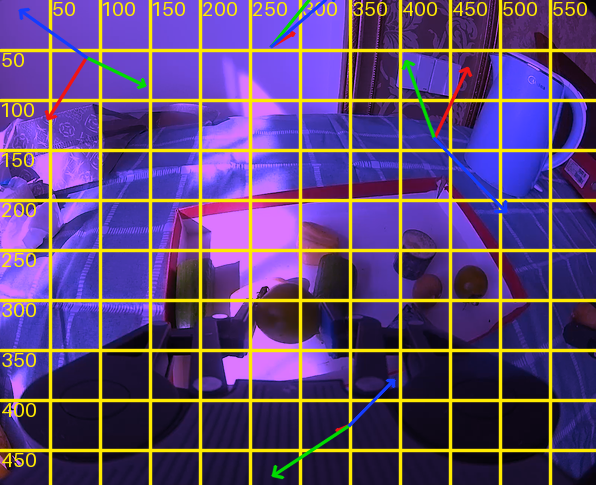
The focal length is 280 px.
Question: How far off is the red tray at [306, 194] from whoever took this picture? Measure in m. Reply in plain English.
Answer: Approximately 0.286 meters.

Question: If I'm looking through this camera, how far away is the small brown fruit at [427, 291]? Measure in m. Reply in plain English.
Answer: Around 0.211 meters.

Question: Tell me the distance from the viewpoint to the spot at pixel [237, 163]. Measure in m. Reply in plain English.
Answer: Around 0.373 meters.

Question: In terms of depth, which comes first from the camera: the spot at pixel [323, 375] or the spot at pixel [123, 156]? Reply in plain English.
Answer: The closer one is the spot at pixel [323, 375].

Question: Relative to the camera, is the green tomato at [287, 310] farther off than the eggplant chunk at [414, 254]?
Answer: No

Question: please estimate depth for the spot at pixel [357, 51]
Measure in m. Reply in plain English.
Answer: 0.455 meters or so.

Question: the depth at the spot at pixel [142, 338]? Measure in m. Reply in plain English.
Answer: 0.081 meters, roughly.

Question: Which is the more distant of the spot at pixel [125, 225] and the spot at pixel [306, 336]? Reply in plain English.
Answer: The spot at pixel [125, 225], I'd say.

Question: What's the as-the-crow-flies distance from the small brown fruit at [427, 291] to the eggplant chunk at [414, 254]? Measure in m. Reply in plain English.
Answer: It's about 0.035 meters.

